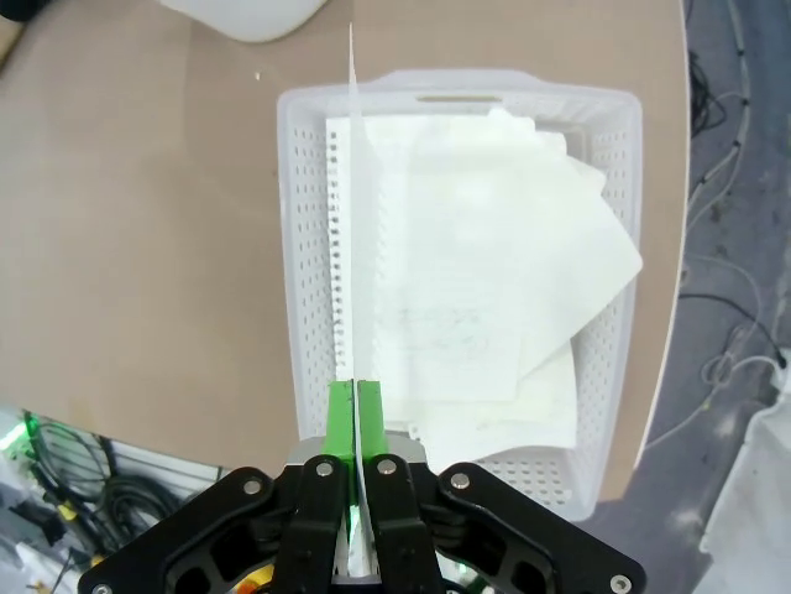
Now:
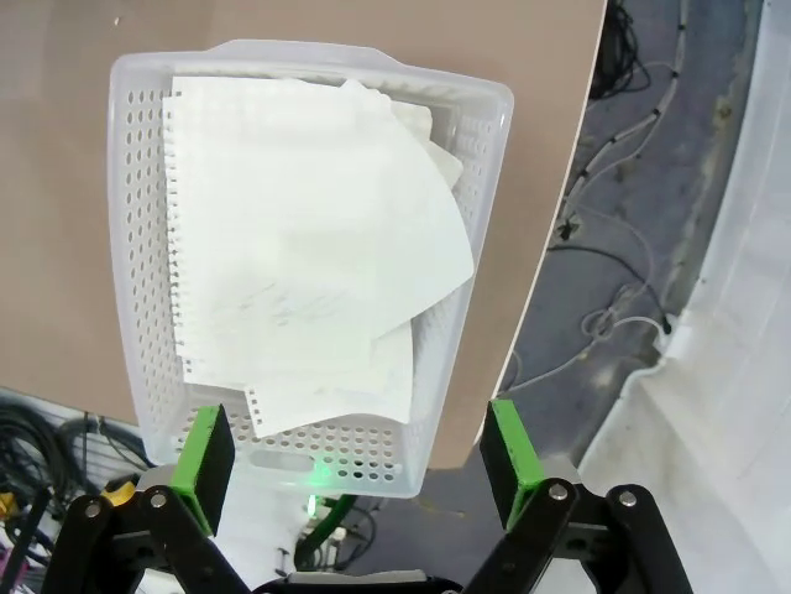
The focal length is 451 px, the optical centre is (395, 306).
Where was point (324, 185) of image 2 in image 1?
[482, 210]
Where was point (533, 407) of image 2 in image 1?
[660, 467]
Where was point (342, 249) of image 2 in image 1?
[504, 271]
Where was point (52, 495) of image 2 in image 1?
hidden
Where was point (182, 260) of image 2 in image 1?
[343, 298]
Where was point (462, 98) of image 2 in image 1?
[595, 115]
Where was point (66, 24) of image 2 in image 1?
[205, 83]
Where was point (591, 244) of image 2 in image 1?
[699, 290]
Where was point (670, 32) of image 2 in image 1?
[732, 60]
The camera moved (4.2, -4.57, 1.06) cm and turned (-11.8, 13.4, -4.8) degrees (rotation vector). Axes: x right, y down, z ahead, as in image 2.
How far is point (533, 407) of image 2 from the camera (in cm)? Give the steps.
Same point in image 1: (660, 467)
Lens distortion: too large to triangulate
Depth by eye ≈ 154.0 cm
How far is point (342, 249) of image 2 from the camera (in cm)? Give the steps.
Same point in image 1: (504, 271)
Lens distortion: small
With the camera's turn undone = (504, 271) rotated by (11.8, -13.4, 4.8) degrees = (405, 182)
Shift in y = 182 − 249 = -67 px
Pixels from centre = 182 − 306 = -124 px
Depth = (focal length × move down − pixels from centre × move ahead) ÷ shift = (451 × (-4.57) − (-124) × 1.06) ÷ (-67) = (-2061.07 − (-131.44)) ÷ (-67) = -1929.63 ÷ (-67) = 28.8 cm
